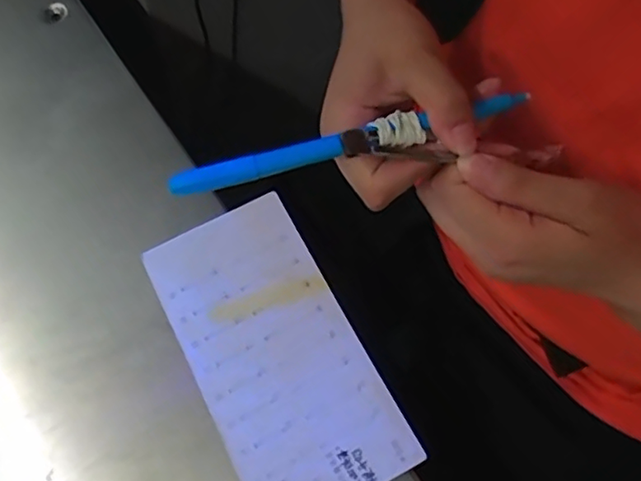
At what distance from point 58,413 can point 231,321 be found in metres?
0.115

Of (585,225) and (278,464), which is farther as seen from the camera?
(278,464)

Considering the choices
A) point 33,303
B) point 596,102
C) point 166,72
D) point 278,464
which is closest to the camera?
point 596,102

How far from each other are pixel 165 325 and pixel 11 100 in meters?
0.209

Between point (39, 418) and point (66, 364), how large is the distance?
0.112 ft

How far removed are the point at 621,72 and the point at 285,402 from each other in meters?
0.249

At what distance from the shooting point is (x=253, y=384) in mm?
352

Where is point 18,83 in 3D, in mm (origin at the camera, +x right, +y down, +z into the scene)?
(-222, -115, 426)

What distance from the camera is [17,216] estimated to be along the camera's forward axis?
0.391 metres

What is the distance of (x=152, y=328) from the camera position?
36.7 cm

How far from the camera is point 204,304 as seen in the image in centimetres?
36.9

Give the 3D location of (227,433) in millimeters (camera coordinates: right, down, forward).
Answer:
(-54, 113, 339)

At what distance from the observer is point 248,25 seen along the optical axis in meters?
0.658

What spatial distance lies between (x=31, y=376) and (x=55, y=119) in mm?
184

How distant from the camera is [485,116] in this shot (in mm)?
273

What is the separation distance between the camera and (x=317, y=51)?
742mm

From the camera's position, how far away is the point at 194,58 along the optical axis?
2.112 feet

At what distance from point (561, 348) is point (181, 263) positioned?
10.27 inches

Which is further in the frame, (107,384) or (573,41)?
(107,384)

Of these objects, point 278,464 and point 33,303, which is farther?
point 33,303

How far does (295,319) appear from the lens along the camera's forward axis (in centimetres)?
36.6

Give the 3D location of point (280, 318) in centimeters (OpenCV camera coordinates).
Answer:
(-2.5, 4.9, 36.6)

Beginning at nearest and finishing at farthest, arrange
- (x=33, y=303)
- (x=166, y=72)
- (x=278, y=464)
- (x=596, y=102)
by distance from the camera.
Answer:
1. (x=596, y=102)
2. (x=278, y=464)
3. (x=33, y=303)
4. (x=166, y=72)
